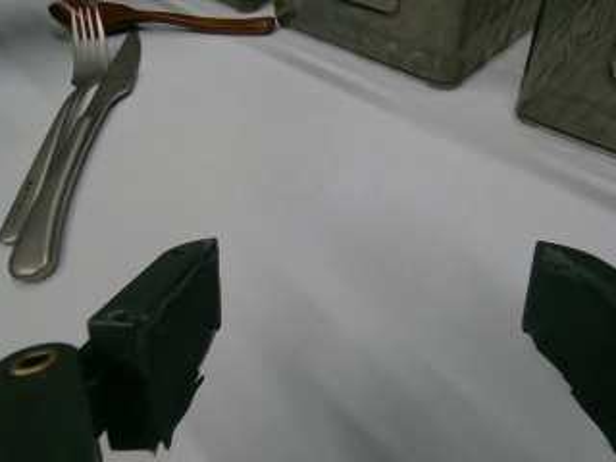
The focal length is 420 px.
In this picture, how far from the camera is the spot at pixel 197,22 (millimeters)? Roughly is fine. Digits only.
305

Looking at this photo, is the spot at pixel 437,49 farther from the camera than the spot at pixel 320,25?
Nope

Of the two, the spot at pixel 310,372 and the spot at pixel 301,193, which one is farther back?
spot at pixel 301,193

